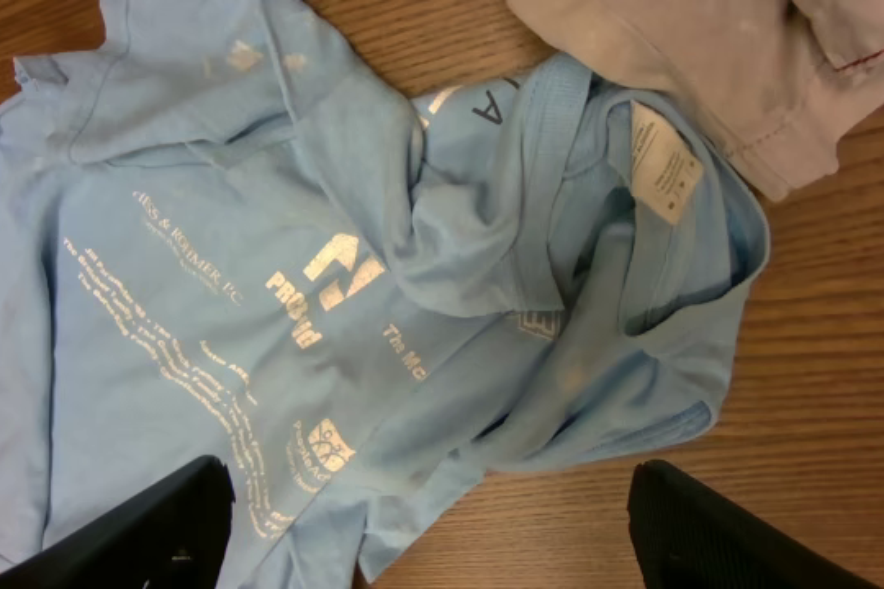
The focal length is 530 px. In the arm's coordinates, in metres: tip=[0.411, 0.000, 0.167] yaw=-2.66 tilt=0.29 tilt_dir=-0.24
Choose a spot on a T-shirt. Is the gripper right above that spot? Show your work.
T-shirt: at (323, 280)
Where the gripper would land: (509, 282)
Error right in the image ≈ -0.098 m
Error up in the image ≈ -0.005 m
Image right, in the arm's axes = (cos(yaw), sin(yaw)) = (cos(-2.66), sin(-2.66)) = (-0.886, -0.463)
Image up, in the arm's axes = (-sin(yaw), cos(yaw)) = (0.463, -0.886)
Move = error right · image right + error up · image up = -0.098 · (-0.886, -0.463) + (-0.005) · (0.463, -0.886) = (0.085, 0.050) m
Goal = tip + move = (0.411, 0.000) + (0.085, 0.050) = (0.496, 0.050) m
Distance to move = √(0.085² + 0.050²) = 0.099 m
Lined up (within 0.02 m)? 0.099 ≥ 0.02, so no
